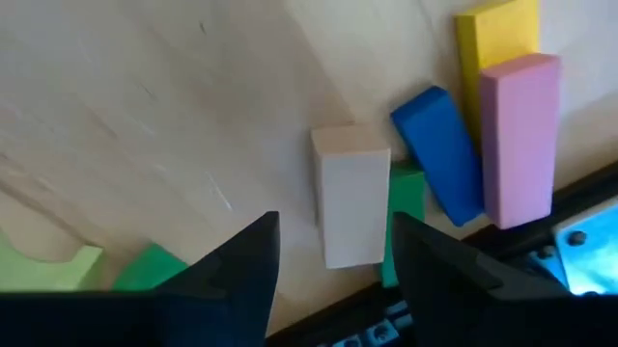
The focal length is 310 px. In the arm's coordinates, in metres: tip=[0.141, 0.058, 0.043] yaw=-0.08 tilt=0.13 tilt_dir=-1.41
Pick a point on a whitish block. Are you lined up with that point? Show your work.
Whitish block: pixel (351, 193)
Going straight down, the gripper lands at: (331, 186)
Gap right in the picture ≈ 0.008 m
Gap up in the picture ≈ -0.004 m
Picture right, in the arm's axes = (cos(yaw), sin(yaw)) = (cos(-0.08), sin(-0.08)) = (0.997, -0.080)
Picture up, in the arm's axes = (-sin(yaw), cos(yaw)) = (0.080, 0.997)
Move = gap right × picture right + gap up × picture up = 0.008 × (0.997, -0.080) + (-0.004) × (0.080, 0.997) = (0.008, -0.005) m
New position = tip + move = (0.141, 0.058) + (0.008, -0.005) = (0.149, 0.053) m
Distance to move = √(0.008² + (-0.005)²) = 0.009 m
Lined up (within 0.02 m)? 0.009 < 0.02, so yes
